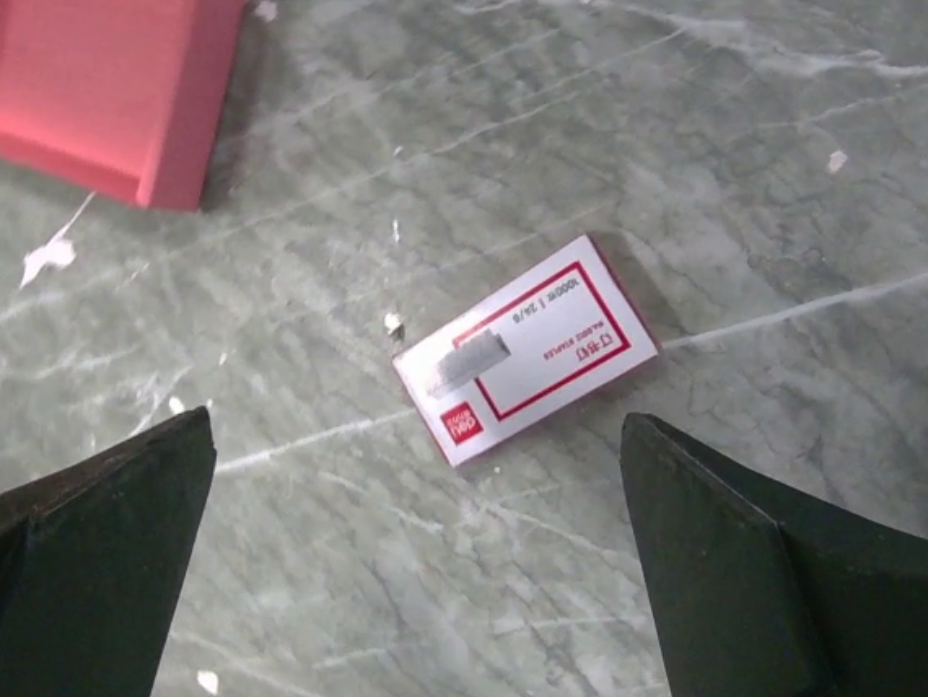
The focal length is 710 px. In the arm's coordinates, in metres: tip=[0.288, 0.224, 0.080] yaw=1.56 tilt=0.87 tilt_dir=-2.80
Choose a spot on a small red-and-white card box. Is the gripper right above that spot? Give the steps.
Small red-and-white card box: at (562, 318)
Spot straight below the gripper: (497, 392)
Error right in the image ≈ 0.019 m
Error up in the image ≈ 0.021 m
Image right, in the arm's axes = (cos(yaw), sin(yaw)) = (cos(1.56), sin(1.56)) = (0.011, 1.000)
Image up, in the arm's axes = (-sin(yaw), cos(yaw)) = (-1.000, 0.011)
Move = error right × image right + error up × image up = 0.019 × (0.011, 1.000) + 0.021 × (-1.000, 0.011) = (-0.021, 0.019) m
Target = tip + move = (0.288, 0.224) + (-0.021, 0.019) = (0.267, 0.243) m
Distance to move = √((-0.021)² + 0.019²) = 0.028 m
Lined up (within 0.02 m)? 0.028 ≥ 0.02, so no
